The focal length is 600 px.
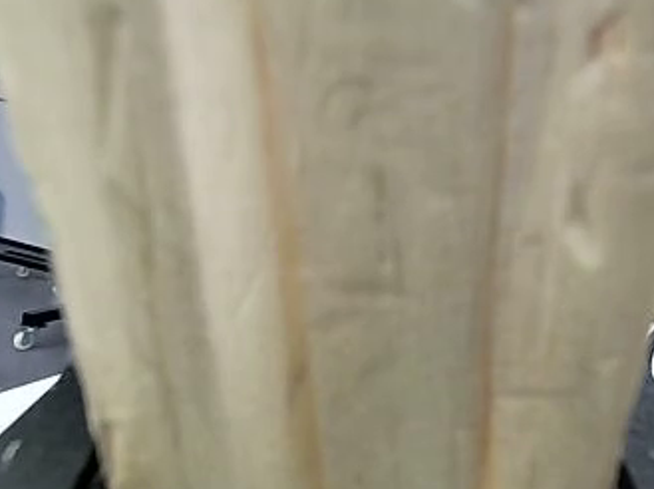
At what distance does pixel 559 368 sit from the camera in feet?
0.191

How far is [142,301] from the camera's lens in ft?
0.204

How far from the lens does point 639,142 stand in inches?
2.49

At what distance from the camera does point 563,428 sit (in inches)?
2.31

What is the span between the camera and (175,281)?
6.4 cm

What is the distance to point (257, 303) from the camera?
0.201ft

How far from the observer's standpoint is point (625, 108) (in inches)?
2.46

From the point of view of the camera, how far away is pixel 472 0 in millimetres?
62

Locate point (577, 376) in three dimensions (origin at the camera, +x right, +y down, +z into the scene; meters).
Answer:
(0.025, 0.013, 0.058)

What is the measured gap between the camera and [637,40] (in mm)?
61
